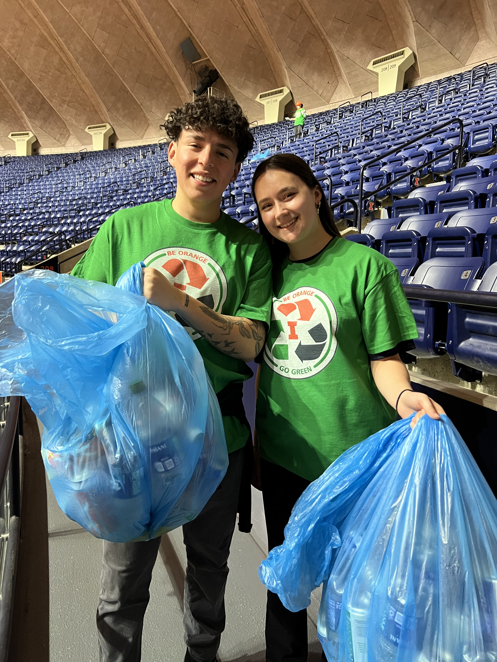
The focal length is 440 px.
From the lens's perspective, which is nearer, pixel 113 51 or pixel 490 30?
pixel 490 30

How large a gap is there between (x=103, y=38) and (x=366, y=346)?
2511 cm

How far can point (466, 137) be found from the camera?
712cm

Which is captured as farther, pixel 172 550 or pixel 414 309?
pixel 414 309

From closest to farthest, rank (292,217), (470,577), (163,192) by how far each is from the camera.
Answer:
(470,577), (292,217), (163,192)

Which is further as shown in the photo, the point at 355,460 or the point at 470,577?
the point at 355,460

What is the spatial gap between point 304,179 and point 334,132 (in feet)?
46.5

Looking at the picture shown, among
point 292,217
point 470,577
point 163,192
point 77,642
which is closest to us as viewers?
point 470,577

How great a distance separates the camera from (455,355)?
6.42 feet

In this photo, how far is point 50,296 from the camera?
836 mm

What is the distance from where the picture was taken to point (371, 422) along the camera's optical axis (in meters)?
1.11

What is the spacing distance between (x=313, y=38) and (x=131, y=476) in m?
22.4

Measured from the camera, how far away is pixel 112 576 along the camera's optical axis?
3.57 ft

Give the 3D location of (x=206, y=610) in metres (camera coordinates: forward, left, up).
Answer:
(1.26, 0.12, -0.80)

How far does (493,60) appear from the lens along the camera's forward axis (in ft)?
50.8

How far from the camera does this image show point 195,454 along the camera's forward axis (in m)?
0.84

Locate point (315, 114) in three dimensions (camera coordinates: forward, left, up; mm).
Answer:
(18984, -2884, 9323)

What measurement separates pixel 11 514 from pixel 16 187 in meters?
21.6

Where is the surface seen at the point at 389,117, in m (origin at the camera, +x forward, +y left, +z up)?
(13.12, -4.19, 6.33)

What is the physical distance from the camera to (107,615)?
109cm

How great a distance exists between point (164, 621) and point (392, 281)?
1347 millimetres

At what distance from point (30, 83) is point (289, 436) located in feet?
92.1

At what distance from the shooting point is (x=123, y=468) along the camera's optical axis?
765mm
